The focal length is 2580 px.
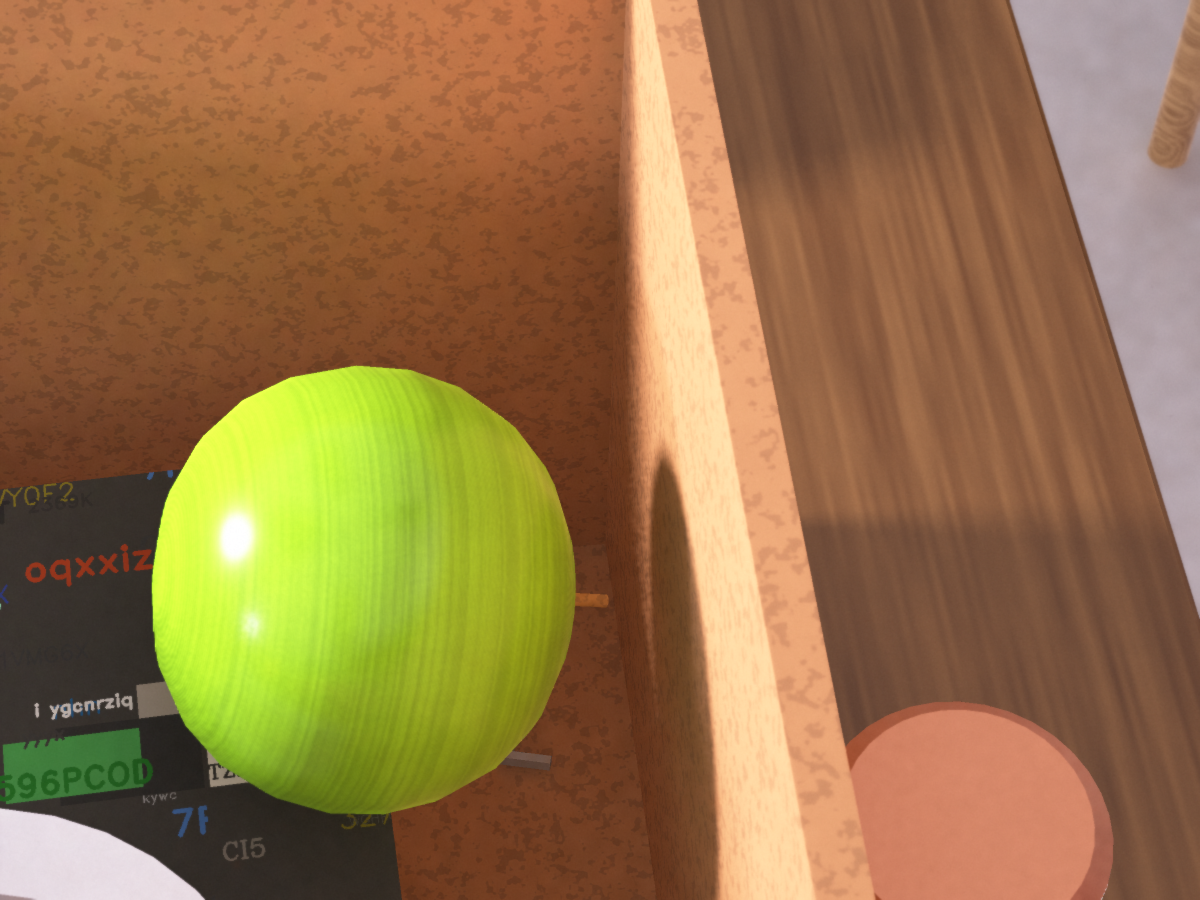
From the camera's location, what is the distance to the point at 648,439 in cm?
52.1

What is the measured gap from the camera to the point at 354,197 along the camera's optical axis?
0.529m

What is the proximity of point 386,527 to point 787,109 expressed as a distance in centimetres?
32.5

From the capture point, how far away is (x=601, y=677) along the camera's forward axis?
624 millimetres

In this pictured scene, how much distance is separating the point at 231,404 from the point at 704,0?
0.246 metres

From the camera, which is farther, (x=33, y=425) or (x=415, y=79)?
(x=33, y=425)

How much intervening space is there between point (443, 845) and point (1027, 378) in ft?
0.670

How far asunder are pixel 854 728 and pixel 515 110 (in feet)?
0.620

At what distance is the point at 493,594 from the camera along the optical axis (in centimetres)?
45.1

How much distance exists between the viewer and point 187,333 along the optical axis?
0.558 metres

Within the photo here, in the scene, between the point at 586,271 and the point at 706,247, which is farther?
the point at 586,271

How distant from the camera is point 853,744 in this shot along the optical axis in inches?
18.47

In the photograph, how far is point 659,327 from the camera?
48.4cm

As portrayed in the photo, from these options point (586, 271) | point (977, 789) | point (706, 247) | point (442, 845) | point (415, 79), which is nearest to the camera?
point (706, 247)

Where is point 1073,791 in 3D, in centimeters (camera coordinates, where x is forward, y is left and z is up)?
(46.1, -8.5, -6.1)

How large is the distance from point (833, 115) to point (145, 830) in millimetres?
327

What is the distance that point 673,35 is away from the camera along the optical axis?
44.8 centimetres

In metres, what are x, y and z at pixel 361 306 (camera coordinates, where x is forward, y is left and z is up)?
(0.558, 0.052, 0.031)

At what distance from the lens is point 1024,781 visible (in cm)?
46.2

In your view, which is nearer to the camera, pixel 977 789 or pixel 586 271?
pixel 977 789

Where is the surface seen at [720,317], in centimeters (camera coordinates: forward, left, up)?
(41.3, -1.9, 2.1)

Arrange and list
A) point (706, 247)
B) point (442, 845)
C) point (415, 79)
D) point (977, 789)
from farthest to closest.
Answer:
point (442, 845)
point (415, 79)
point (977, 789)
point (706, 247)

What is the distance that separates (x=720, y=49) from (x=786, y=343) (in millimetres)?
109
